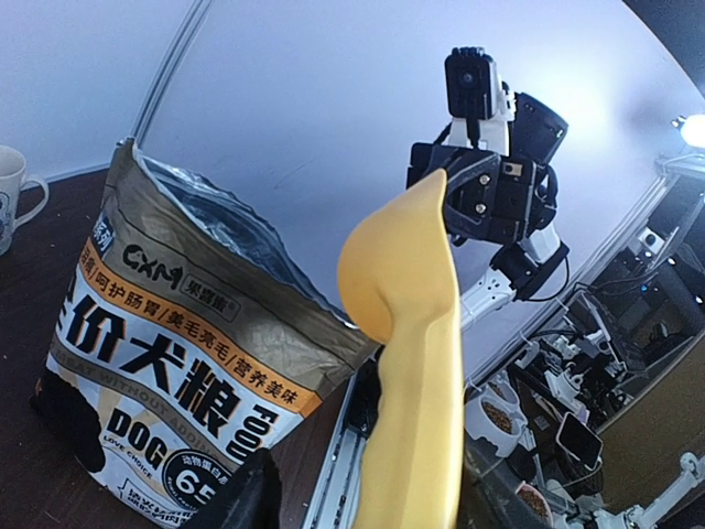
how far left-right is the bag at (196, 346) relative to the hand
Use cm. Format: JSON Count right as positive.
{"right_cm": -11.0}
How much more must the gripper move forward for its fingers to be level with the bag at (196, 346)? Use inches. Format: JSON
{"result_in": 4.7}
